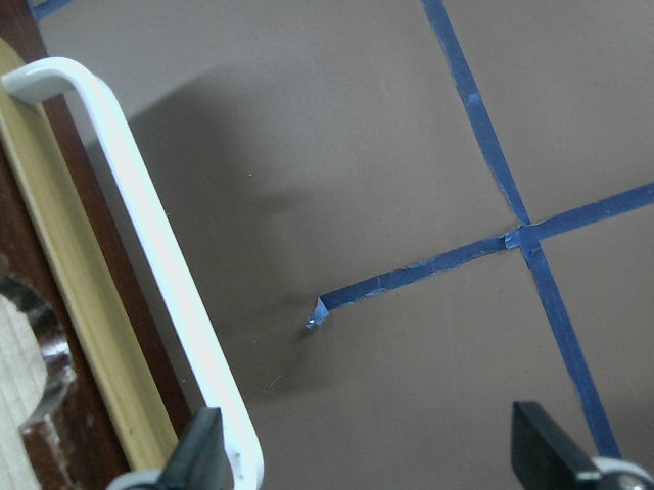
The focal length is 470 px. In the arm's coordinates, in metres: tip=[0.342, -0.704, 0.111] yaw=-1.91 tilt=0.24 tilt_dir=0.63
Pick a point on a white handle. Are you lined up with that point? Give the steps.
White handle: pixel (44, 79)
Going straight down, the gripper lands at: (389, 356)
Offset right in the image ≈ -0.107 m
Offset up in the image ≈ 0.118 m
Image right, in the arm's axes = (cos(yaw), sin(yaw)) = (cos(-1.91), sin(-1.91)) = (-0.333, -0.943)
Image up, in the arm's axes = (-sin(yaw), cos(yaw)) = (0.943, -0.333)
Move = offset right × image right + offset up × image up = -0.107 × (-0.333, -0.943) + 0.118 × (0.943, -0.333) = (0.147, 0.062) m
Target = tip + move = (0.342, -0.704) + (0.147, 0.062) = (0.489, -0.642) m
Length of the move = √(0.147² + 0.062²) = 0.160 m
Lined up (within 0.02 m)? 0.160 ≥ 0.02, so no
